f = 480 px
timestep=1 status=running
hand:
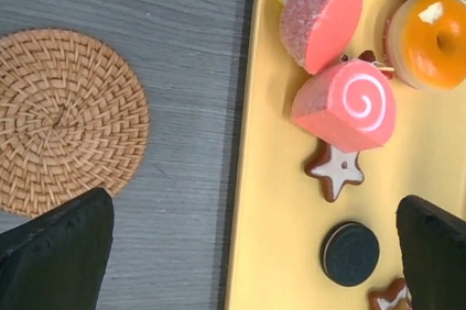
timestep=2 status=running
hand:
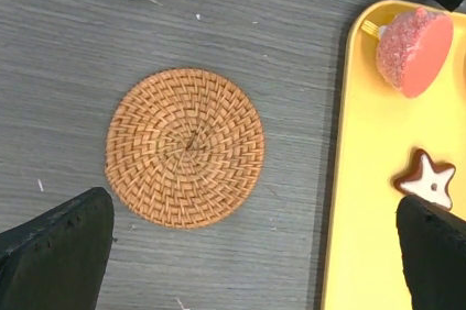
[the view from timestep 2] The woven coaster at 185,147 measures four inches across.
